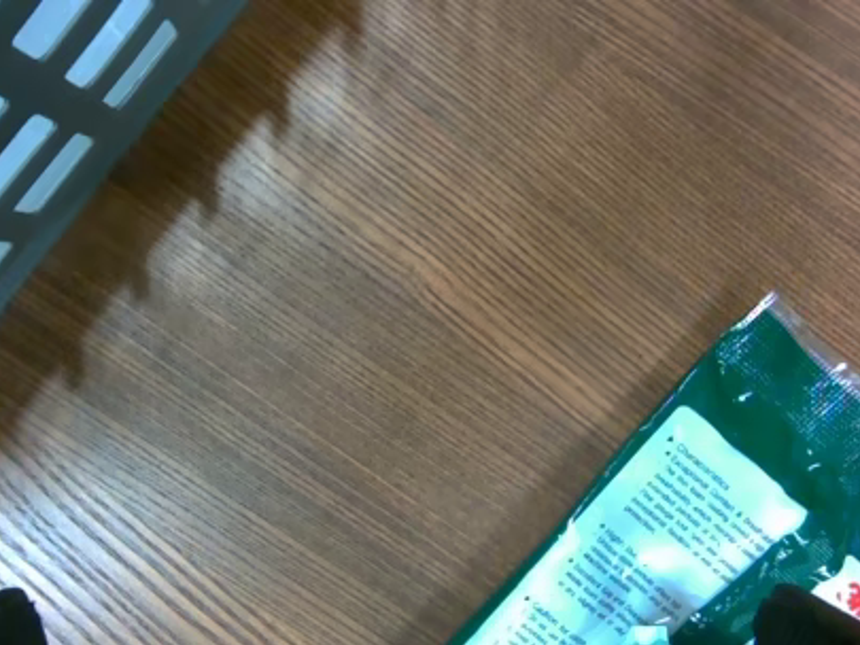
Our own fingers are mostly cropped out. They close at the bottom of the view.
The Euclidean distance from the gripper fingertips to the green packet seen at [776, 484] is one hundred seventy-four millimetres.
